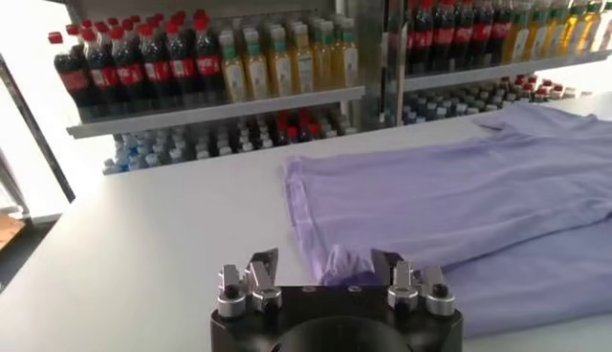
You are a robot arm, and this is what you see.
Of the two, the surface at 449,233 and the surface at 268,170, which is closest to the camera?

surface at 449,233

Work out how far the surface at 249,250 is from the camera's viewpoint. Report lengths in m.

0.305

How much extra depth does the surface at 579,165 have over the surface at 36,264 (m)?

0.081

From the viewpoint of this shot, is the surface at 319,116 under 0.7m away?

no

Tell me the distance from the camera to the shirt at 478,201. Report lengths in m.

0.345

If I'm looking through this camera, how far away is the surface at 594,171 (m)?

0.377

Not the pixel distance, the real one: how far is the shirt at 478,201 from the surface at 249,250 (m)?

0.252

What is the true 3D distance from the surface at 268,170 to the surface at 36,264 (m)?

0.266

